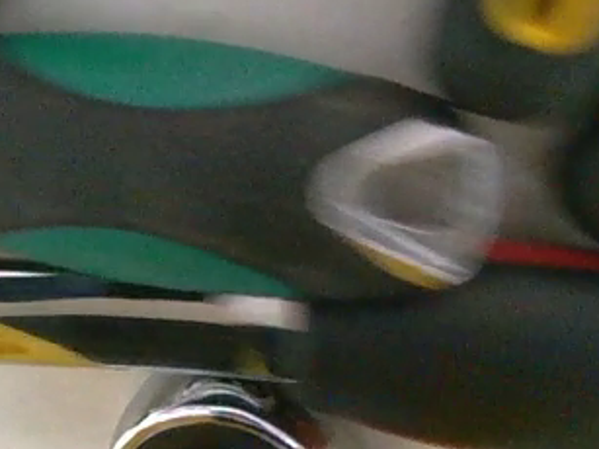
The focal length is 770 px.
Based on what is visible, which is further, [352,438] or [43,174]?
[352,438]

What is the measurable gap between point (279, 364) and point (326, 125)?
2.5 cm

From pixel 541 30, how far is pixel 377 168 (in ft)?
0.058

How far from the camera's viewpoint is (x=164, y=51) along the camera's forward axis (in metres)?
0.068

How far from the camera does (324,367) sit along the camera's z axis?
0.237 ft

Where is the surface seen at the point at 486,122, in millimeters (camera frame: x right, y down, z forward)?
(19, -10, 79)

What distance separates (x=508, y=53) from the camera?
0.215 ft

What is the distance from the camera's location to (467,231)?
7.0 centimetres

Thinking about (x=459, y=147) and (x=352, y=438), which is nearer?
(x=459, y=147)

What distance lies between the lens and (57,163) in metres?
0.067

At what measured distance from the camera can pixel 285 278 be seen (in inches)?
2.67

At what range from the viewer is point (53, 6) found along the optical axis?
7.6cm

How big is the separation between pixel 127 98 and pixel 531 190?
4.3 cm

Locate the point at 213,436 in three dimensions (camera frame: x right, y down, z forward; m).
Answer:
(-0.009, 0.022, 0.080)

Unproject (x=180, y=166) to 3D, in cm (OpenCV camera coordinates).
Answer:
(-1.0, -0.5, 6.6)

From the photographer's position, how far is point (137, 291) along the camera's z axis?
0.075m

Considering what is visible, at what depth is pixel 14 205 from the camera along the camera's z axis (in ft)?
0.223

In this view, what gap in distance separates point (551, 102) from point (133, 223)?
0.038 meters

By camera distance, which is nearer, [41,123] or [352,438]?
[41,123]

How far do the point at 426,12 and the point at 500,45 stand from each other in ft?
0.045
